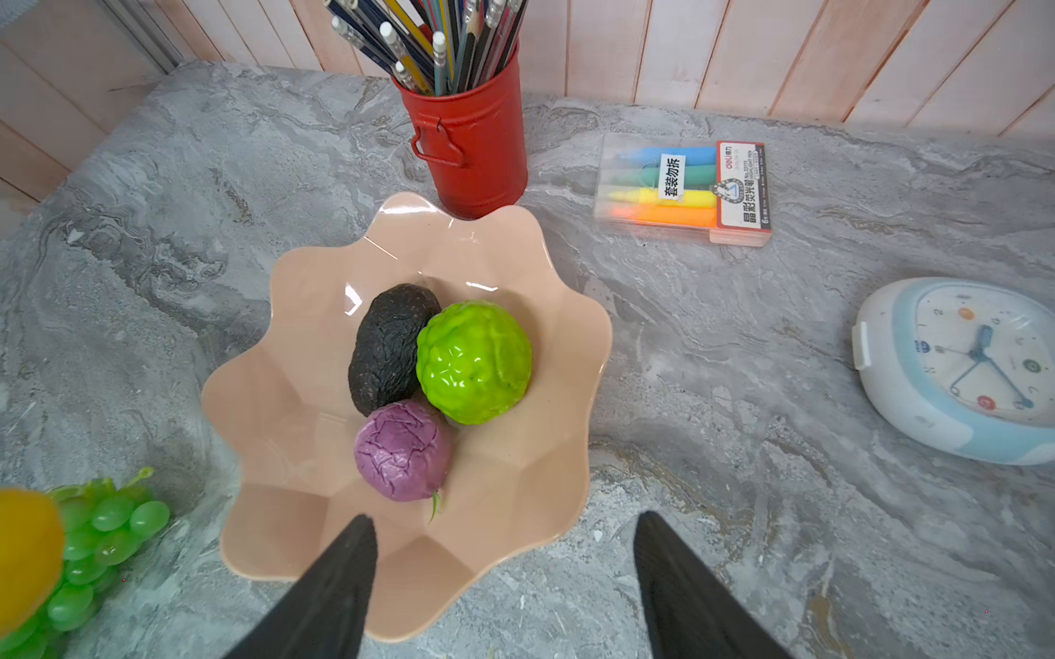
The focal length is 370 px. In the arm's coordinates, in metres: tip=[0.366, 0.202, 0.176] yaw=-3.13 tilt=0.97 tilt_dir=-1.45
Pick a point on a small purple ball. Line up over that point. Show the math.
Small purple ball: at (404, 447)
Going straight down, the gripper lands at: (529, 532)
Gap right in the picture ≈ -0.069 m
Gap up in the picture ≈ 0.041 m
Picture right, in the arm's axes = (cos(yaw), sin(yaw)) = (cos(-3.13), sin(-3.13)) = (-1.000, -0.012)
Picture up, in the arm's axes = (-sin(yaw), cos(yaw)) = (0.012, -1.000)
Move = gap right × picture right + gap up × picture up = -0.069 × (-1.000, -0.012) + 0.041 × (0.012, -1.000) = (0.069, -0.040) m
Target = tip + move = (0.366, 0.202) + (0.069, -0.040) = (0.435, 0.162) m
Distance to move = √(0.069² + (-0.040)²) = 0.080 m
Lined up already (within 0.02 m)? 0.080 ≥ 0.02, so no
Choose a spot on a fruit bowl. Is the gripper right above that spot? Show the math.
Fruit bowl: at (276, 399)
Going straight down, the gripper lands at: (529, 532)
Gap right in the picture ≈ -0.172 m
Gap up in the picture ≈ 0.079 m
Picture right, in the arm's axes = (cos(yaw), sin(yaw)) = (cos(-3.13), sin(-3.13)) = (-1.000, -0.012)
Picture up, in the arm's axes = (-sin(yaw), cos(yaw)) = (0.012, -1.000)
Move = gap right × picture right + gap up × picture up = -0.172 × (-1.000, -0.012) + 0.079 × (0.012, -1.000) = (0.173, -0.077) m
Target = tip + move = (0.366, 0.202) + (0.173, -0.077) = (0.539, 0.125) m
Distance to move = √(0.173² + (-0.077)²) = 0.189 m
Lined up (within 0.02 m)? 0.189 ≥ 0.02, so no
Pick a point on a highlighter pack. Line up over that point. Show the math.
Highlighter pack: at (679, 186)
Going straight down, the gripper lands at: (529, 532)
Gap right in the picture ≈ 0.135 m
Gap up in the picture ≈ 0.238 m
Picture right, in the arm's axes = (cos(yaw), sin(yaw)) = (cos(-3.13), sin(-3.13)) = (-1.000, -0.012)
Picture up, in the arm's axes = (-sin(yaw), cos(yaw)) = (0.012, -1.000)
Move = gap right × picture right + gap up × picture up = 0.135 × (-1.000, -0.012) + 0.238 × (0.012, -1.000) = (-0.132, -0.240) m
Target = tip + move = (0.366, 0.202) + (-0.132, -0.240) = (0.234, -0.038) m
Distance to move = √((-0.132)² + (-0.240)²) = 0.274 m
Lined up already (within 0.02 m)? 0.274 ≥ 0.02, so no
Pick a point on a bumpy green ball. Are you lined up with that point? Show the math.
Bumpy green ball: at (474, 346)
Going straight down, the gripper lands at: (529, 532)
Gap right in the picture ≈ -0.024 m
Gap up in the picture ≈ 0.086 m
Picture right, in the arm's axes = (cos(yaw), sin(yaw)) = (cos(-3.13), sin(-3.13)) = (-1.000, -0.012)
Picture up, in the arm's axes = (-sin(yaw), cos(yaw)) = (0.012, -1.000)
Move = gap right × picture right + gap up × picture up = -0.024 × (-1.000, -0.012) + 0.086 × (0.012, -1.000) = (0.025, -0.086) m
Target = tip + move = (0.366, 0.202) + (0.025, -0.086) = (0.391, 0.116) m
Distance to move = √(0.025² + (-0.086)²) = 0.090 m
Lined up (within 0.02 m)? 0.090 ≥ 0.02, so no
